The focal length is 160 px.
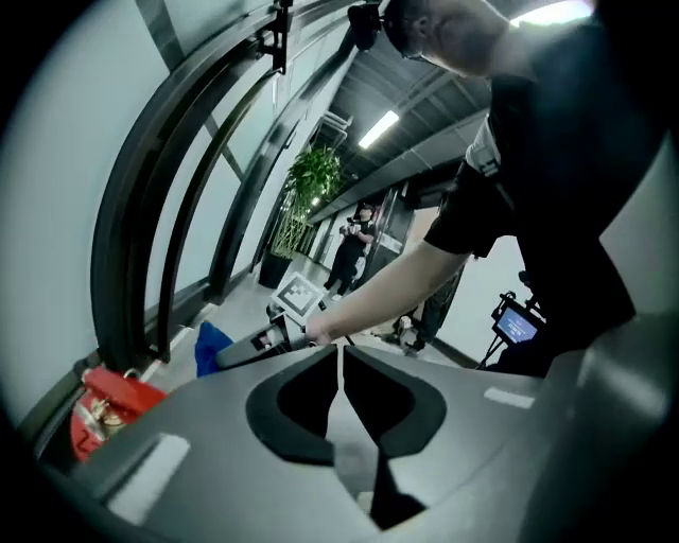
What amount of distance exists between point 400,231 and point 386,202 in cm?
79.5

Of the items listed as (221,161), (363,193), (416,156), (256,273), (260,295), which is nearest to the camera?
(221,161)

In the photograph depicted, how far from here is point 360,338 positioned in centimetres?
143.3

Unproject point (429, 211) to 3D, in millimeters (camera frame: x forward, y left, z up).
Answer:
(3456, -2202, 1461)

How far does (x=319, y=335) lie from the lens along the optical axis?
260 mm

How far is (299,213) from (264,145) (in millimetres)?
1017

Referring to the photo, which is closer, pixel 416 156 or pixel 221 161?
pixel 221 161

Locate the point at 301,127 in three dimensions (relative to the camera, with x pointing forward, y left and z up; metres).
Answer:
(1.328, 0.392, 1.523)

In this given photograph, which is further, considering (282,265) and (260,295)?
(282,265)

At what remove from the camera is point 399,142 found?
2.708 meters

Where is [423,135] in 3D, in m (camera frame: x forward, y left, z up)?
(2.266, -1.614, 2.592)

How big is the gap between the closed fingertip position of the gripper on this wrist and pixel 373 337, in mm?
1611

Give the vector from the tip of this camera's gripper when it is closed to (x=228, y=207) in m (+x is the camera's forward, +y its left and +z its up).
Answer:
(0.687, 0.659, 0.433)

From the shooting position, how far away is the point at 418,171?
291.4cm

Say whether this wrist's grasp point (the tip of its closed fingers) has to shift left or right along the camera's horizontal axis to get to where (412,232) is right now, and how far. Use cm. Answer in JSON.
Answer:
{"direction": "right", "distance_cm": 182.8}

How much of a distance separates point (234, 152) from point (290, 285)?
0.774 metres

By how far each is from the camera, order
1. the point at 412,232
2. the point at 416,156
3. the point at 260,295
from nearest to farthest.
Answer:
1. the point at 260,295
2. the point at 416,156
3. the point at 412,232

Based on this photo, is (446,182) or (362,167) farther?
(362,167)

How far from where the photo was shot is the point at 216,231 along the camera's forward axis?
775 mm

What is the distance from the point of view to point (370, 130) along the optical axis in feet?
8.004

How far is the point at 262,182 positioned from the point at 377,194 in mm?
4471

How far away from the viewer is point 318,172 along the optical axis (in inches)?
62.92

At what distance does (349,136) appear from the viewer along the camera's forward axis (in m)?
3.006

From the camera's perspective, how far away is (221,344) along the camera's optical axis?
19.2cm

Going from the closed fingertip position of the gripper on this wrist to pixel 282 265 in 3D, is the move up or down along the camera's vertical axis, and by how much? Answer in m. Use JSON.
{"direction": "up", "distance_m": 0.120}

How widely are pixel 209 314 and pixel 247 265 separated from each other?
1114mm

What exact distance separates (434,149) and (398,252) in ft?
7.713
